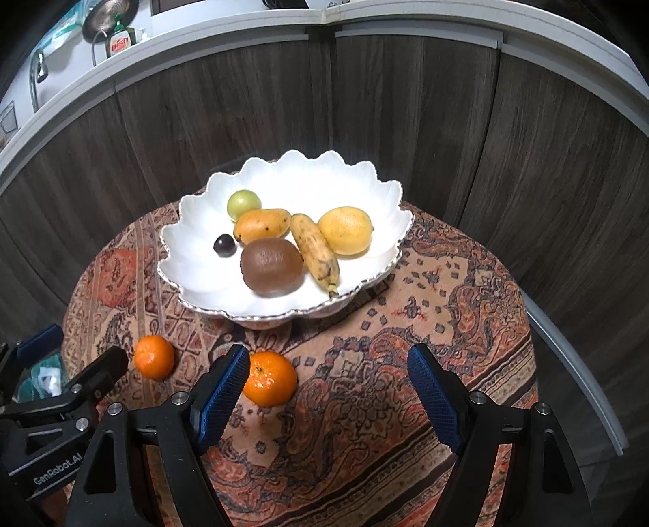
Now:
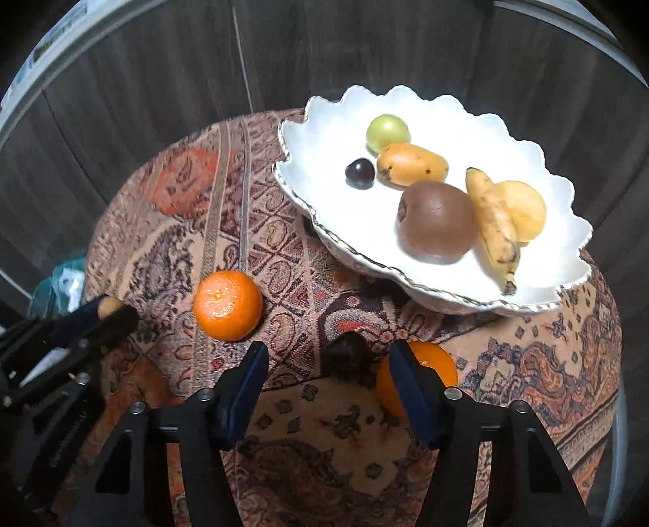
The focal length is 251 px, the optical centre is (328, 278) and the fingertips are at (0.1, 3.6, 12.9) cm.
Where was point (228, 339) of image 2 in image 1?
[157, 378]
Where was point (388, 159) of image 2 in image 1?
[238, 229]
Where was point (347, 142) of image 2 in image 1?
[216, 219]
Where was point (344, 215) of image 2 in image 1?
[213, 282]
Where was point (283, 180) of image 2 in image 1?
[161, 274]
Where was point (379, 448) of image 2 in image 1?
[260, 430]
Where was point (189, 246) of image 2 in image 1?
[128, 326]
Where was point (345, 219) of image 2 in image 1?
[215, 284]
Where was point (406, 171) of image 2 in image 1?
[251, 234]
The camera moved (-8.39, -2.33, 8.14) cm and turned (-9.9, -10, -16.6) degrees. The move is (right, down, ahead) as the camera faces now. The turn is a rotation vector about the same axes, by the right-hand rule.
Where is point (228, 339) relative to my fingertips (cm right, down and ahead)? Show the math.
In image 1: (157, 378)
Lens distortion: too large to triangulate
Estimated depth: about 14.4 cm
Right of the camera: about -6.2 cm
Down from the camera: about 3.8 cm
Offset = (right, down, depth) - fingertips = (-6.2, 3.8, 14.4) - (0.1, 3.6, 12.9) = (-6.3, 0.2, 1.5) cm
If I closed now, would that point be between the fingertips? no
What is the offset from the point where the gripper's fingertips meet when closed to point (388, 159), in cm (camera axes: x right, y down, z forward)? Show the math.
In image 1: (238, 229)
Lens distortion: too large to triangulate
Estimated depth: about 19.7 cm
Right of the camera: about 5.3 cm
Down from the camera: about -10.4 cm
Offset = (right, down, depth) - fingertips = (5.3, -10.4, 19.7) - (0.1, 3.6, 12.9) = (5.2, -14.0, 6.8) cm
If I closed now, would that point be between the fingertips? no
